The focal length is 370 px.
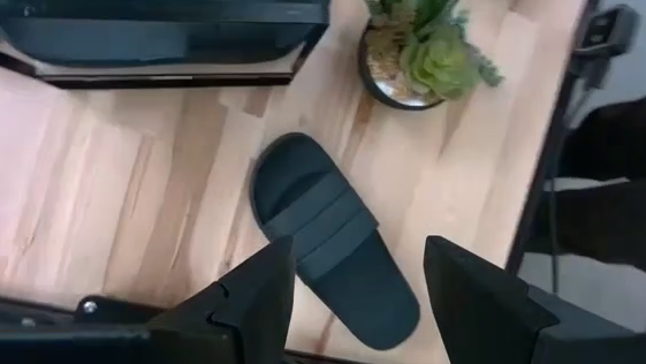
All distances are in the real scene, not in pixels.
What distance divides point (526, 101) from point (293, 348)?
39.0 cm

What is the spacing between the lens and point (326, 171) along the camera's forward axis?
1.203 ft

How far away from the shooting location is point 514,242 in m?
0.447

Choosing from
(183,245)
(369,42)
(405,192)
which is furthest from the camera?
(405,192)

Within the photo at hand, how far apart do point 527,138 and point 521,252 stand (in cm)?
13.8

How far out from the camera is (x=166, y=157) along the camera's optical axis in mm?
360

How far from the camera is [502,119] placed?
42.9 cm

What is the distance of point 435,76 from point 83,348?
327 mm

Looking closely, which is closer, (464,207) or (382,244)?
(382,244)

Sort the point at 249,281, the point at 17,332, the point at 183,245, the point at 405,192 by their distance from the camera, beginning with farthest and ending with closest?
the point at 405,192 > the point at 183,245 > the point at 249,281 > the point at 17,332

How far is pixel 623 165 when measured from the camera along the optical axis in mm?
736

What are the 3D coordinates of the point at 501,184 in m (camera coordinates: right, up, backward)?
(0.213, -0.003, -0.438)

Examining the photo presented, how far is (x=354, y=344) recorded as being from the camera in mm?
415

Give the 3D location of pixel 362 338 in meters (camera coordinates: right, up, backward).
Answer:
(0.041, -0.164, -0.386)

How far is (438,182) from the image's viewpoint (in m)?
0.420

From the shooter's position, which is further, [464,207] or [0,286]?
[464,207]

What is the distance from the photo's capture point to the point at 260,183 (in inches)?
14.01

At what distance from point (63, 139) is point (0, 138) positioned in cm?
5.0

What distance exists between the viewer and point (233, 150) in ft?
1.219

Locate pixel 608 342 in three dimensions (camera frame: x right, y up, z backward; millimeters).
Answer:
(36, -20, -45)

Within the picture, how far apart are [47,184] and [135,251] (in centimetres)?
9.7

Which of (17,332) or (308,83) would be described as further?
(308,83)

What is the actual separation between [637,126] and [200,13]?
84.0cm
